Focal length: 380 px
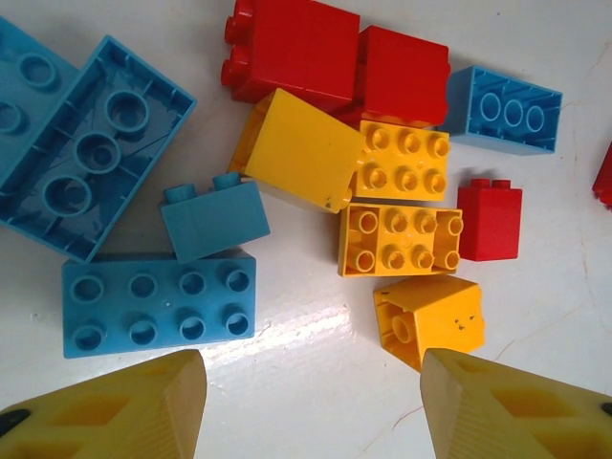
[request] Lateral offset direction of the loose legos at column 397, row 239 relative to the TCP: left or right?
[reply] Right.
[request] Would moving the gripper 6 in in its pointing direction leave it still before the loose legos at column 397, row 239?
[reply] No.
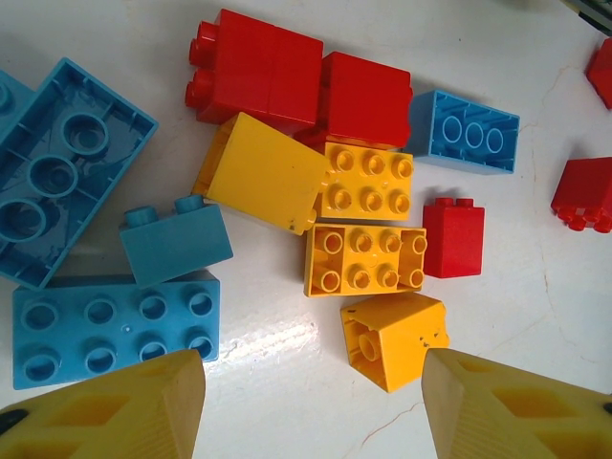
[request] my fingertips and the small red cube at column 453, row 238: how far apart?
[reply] 5.3 in.
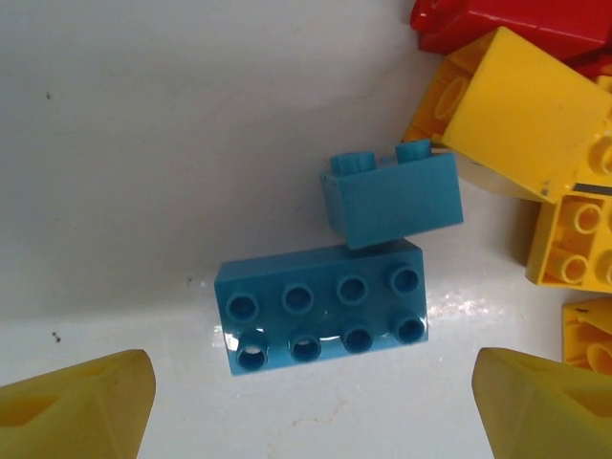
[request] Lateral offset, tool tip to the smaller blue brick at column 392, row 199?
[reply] Right by 0.8 in.
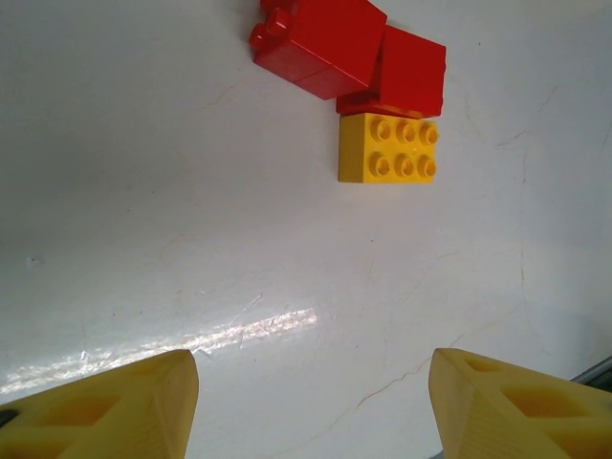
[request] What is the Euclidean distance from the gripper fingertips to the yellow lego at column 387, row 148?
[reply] 4.5 in.
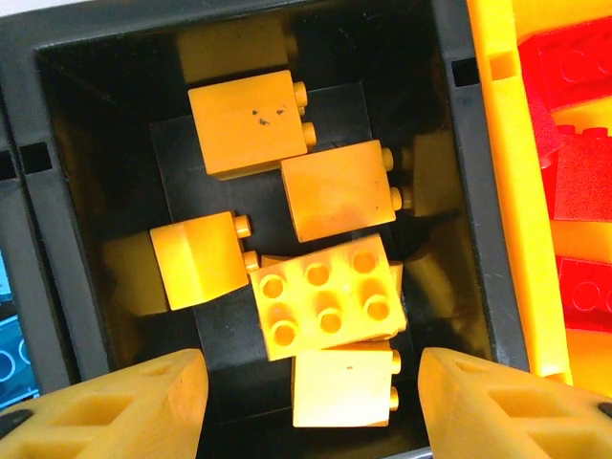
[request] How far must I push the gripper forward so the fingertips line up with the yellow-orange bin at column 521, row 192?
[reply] 1.0 in.
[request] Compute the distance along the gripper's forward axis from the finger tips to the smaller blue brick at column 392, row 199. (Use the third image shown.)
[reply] 0.8 in.
